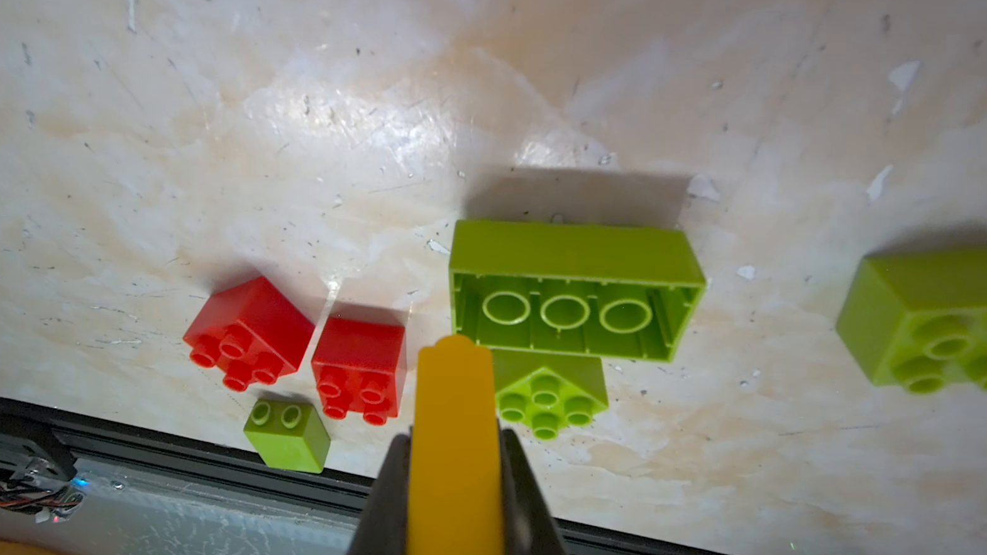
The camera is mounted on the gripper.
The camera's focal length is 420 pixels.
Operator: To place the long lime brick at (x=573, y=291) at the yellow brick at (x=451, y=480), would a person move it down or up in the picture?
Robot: down
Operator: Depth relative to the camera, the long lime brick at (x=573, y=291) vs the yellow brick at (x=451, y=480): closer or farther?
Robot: farther
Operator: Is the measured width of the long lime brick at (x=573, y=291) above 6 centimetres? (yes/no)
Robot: no
